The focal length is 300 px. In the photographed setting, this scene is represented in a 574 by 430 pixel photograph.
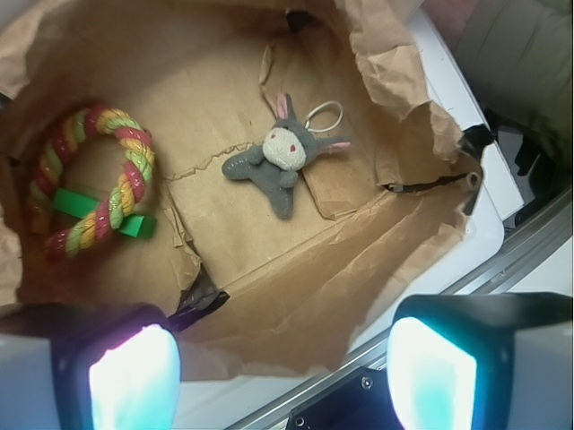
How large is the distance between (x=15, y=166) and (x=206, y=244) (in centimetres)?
14.2

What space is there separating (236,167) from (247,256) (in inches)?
2.68

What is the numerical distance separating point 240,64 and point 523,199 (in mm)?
285

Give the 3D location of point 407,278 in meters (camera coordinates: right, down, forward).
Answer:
(0.052, 0.023, 0.112)

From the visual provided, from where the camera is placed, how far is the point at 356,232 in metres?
0.217

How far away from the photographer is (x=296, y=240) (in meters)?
0.231

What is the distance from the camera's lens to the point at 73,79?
18.7 centimetres

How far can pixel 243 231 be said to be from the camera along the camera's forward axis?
0.745ft

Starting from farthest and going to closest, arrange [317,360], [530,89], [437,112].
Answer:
[530,89]
[437,112]
[317,360]

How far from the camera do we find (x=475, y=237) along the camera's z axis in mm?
247

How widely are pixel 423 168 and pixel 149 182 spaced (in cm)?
17.0

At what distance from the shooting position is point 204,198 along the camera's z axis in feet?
0.736

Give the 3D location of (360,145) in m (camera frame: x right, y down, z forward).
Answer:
(0.072, -0.060, 0.239)

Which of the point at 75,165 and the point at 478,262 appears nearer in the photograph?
the point at 75,165

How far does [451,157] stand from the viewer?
131 mm

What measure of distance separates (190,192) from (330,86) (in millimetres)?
139

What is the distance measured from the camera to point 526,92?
386mm

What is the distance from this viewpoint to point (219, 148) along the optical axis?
227mm

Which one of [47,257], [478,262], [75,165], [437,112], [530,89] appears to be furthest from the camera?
[530,89]

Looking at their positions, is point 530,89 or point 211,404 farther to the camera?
point 530,89

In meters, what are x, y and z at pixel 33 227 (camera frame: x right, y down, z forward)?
(-0.162, 0.005, 0.189)

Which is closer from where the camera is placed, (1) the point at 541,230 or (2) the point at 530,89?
(1) the point at 541,230

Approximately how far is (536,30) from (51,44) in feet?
1.923
